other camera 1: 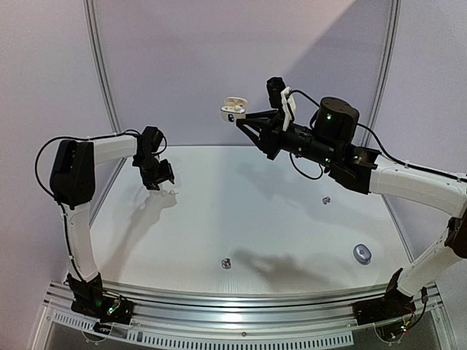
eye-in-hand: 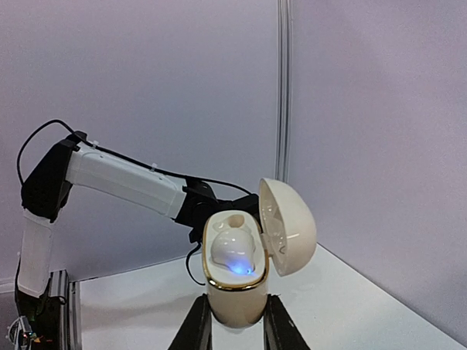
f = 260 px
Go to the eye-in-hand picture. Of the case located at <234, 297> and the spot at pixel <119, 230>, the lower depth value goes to the case located at <234, 297>.
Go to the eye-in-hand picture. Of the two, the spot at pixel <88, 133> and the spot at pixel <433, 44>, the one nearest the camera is the spot at pixel <433, 44>.
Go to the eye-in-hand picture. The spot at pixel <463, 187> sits 0.37 m from the camera.
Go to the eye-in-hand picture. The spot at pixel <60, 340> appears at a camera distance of 0.40 m.
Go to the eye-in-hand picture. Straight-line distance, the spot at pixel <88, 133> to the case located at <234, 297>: 0.63 m.
